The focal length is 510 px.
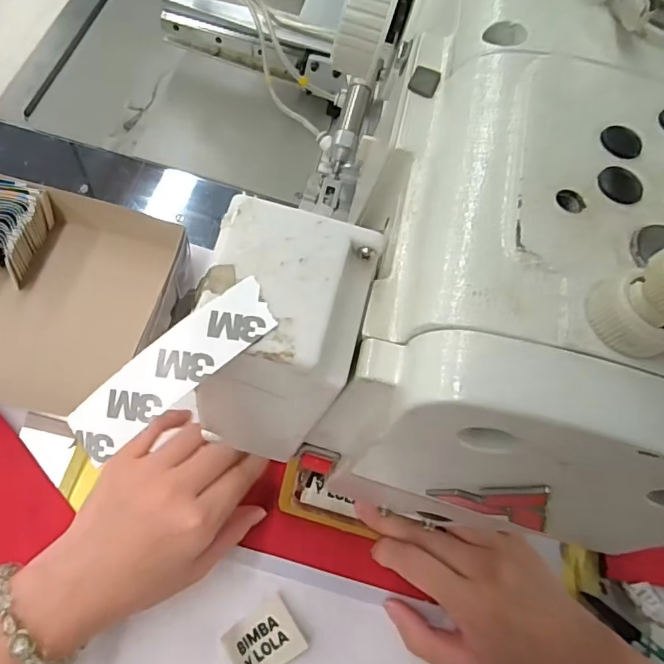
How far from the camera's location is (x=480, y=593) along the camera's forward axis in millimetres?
305

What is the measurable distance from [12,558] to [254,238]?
0.283 meters

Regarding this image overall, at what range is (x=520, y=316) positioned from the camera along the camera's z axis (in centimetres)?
13.1

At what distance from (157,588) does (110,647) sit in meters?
0.079

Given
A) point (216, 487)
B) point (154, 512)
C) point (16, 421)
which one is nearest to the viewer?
point (154, 512)

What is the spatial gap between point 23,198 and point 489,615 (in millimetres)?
412

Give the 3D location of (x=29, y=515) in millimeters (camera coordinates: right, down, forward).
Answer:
(-190, 115, 299)

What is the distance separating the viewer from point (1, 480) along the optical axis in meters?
0.301

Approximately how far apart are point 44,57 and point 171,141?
175 mm

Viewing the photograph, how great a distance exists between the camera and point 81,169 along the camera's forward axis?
41.2 cm

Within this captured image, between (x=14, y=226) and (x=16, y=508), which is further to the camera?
(x=14, y=226)

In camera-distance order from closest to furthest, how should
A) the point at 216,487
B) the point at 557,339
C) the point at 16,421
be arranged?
1. the point at 557,339
2. the point at 216,487
3. the point at 16,421

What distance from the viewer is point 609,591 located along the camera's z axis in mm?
372

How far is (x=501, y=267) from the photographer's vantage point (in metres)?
0.136

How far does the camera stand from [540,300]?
13.3cm

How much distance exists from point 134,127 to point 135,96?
3.6 cm

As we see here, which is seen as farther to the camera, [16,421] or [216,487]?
[16,421]

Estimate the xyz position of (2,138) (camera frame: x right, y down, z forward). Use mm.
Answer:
(-291, -171, 413)

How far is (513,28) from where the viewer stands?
0.182 metres

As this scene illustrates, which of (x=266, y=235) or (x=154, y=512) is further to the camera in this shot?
(x=154, y=512)

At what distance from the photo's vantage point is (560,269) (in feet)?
0.448

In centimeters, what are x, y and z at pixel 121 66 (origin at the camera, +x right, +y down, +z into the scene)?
(-20.7, -26.0, 47.5)
